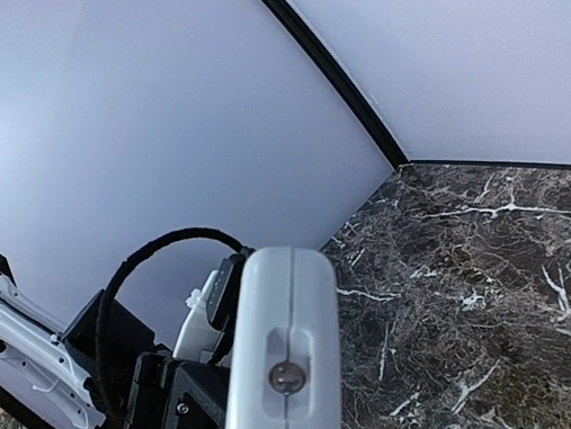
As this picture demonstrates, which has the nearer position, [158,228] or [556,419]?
[556,419]

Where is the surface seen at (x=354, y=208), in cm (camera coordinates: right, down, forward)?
(15.3, -1.3, 85.3)

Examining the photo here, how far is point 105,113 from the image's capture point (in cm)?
65.4

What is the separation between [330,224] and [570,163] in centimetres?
50.1

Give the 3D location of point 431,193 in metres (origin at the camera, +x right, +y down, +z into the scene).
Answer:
(0.260, -0.039, 0.654)

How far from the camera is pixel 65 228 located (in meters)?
0.65

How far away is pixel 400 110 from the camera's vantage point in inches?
29.19

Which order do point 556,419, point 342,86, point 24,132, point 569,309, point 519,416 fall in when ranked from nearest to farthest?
point 556,419, point 519,416, point 569,309, point 24,132, point 342,86

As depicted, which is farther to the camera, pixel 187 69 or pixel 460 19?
pixel 187 69

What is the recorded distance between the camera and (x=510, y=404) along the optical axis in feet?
0.92

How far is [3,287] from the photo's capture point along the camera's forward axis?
34.5 cm

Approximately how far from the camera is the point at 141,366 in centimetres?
21.0

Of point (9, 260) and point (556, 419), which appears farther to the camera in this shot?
point (9, 260)

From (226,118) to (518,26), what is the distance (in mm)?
540

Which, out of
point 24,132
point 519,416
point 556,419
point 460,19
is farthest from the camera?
point 24,132

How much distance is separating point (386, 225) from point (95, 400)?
1.775 ft

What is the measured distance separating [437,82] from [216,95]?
1.352ft

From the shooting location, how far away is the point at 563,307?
1.024ft

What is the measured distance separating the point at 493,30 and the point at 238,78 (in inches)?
19.17

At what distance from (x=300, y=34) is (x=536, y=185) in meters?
0.55

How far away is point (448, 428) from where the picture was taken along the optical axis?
0.246 feet

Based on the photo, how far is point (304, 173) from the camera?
80.3 cm

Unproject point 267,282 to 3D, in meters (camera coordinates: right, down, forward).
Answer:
(-0.003, 0.012, 0.066)
